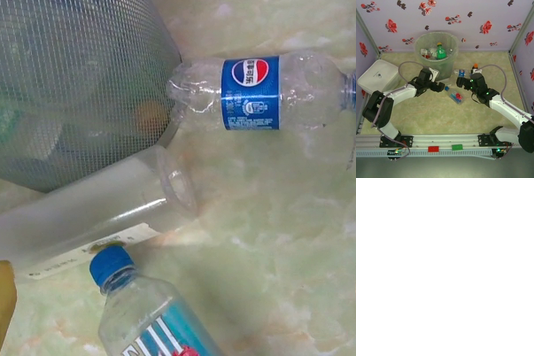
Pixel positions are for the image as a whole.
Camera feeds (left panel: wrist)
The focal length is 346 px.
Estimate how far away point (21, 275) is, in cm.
27.9
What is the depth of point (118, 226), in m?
0.250
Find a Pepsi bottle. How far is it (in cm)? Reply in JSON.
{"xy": [274, 90], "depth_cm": 24.2}
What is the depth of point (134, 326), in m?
0.208
